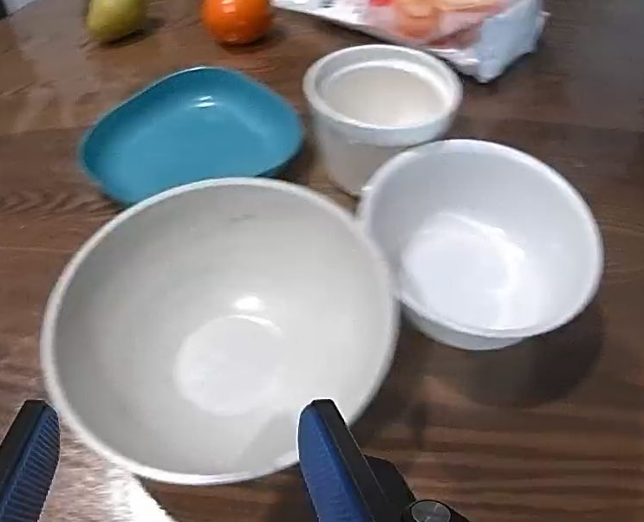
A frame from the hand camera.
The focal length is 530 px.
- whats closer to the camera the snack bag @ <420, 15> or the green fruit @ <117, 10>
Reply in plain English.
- Weighing the snack bag @ <420, 15> against the green fruit @ <117, 10> for camera distance, the nearer is the snack bag.
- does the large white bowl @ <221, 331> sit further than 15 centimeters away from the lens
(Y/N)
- Y.
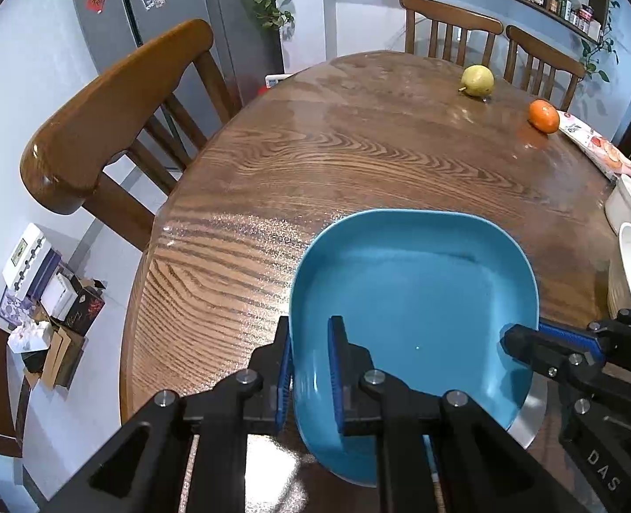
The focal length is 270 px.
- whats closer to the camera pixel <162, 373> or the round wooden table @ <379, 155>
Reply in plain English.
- Weighing pixel <162, 373> against the round wooden table @ <379, 155> for camera distance, the nearer is pixel <162, 373>.
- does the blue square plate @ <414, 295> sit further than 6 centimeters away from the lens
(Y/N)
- Y.
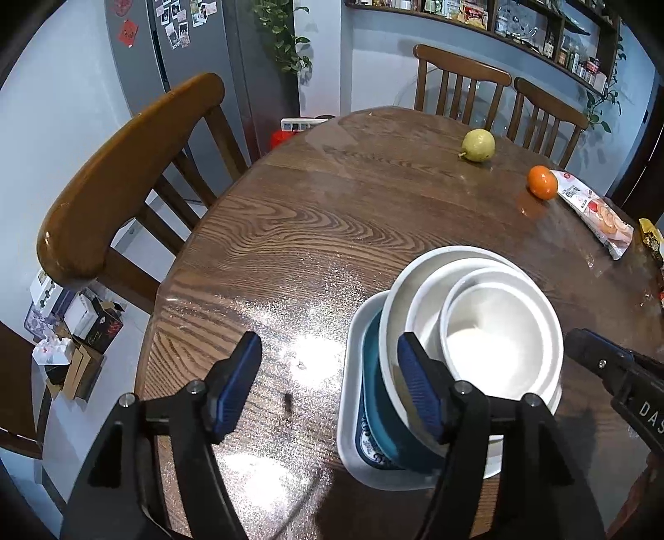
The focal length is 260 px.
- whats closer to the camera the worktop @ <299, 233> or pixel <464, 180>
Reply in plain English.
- Weighing the worktop @ <299, 233> against pixel <464, 180> for camera distance, the nearer is the worktop @ <299, 233>.
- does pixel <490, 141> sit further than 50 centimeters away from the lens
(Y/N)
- N.
